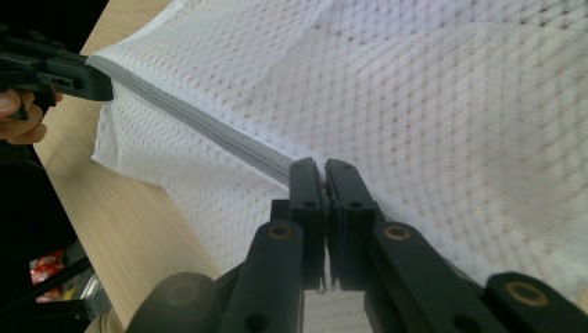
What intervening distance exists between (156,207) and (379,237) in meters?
0.217

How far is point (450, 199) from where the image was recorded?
0.394 ft

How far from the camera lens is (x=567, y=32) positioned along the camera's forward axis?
0.370 ft

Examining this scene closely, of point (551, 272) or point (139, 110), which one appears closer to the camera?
point (551, 272)

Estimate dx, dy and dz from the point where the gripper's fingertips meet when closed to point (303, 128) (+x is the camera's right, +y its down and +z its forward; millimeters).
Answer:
(-4, -25, 33)

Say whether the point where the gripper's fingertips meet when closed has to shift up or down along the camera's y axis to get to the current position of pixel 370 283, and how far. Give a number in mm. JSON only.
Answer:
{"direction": "down", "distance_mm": 22}

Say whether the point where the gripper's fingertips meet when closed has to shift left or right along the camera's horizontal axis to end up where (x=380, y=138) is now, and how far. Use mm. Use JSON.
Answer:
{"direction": "right", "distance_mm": 32}

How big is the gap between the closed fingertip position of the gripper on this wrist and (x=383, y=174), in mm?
35

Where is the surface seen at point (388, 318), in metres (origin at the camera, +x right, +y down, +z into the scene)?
(0.020, 0.032, 0.063)

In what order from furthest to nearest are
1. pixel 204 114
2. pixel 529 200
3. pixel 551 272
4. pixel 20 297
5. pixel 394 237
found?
1. pixel 20 297
2. pixel 204 114
3. pixel 529 200
4. pixel 551 272
5. pixel 394 237

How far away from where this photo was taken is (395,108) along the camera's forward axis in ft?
0.474

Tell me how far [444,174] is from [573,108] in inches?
1.94

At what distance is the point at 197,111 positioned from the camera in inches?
5.76

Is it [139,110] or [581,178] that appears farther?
[139,110]

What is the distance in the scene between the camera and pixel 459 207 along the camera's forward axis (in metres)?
0.116

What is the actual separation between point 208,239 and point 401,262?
6.04 inches

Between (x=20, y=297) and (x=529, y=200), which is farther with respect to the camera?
(x=20, y=297)

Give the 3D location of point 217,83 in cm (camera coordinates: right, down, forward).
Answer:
(-3.9, -4.2, 15.4)

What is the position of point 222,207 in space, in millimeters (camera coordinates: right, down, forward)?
(-41, 24, 175)

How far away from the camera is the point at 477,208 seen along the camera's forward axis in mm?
118

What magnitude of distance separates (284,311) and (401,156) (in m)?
0.106

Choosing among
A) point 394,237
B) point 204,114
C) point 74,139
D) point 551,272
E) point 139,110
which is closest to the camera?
point 394,237

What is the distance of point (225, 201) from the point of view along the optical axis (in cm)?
17.3

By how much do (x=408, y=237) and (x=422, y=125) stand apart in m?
0.087

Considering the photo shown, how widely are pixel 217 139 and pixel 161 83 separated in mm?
47

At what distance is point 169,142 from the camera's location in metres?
0.171

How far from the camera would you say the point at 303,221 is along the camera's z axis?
0.243 ft
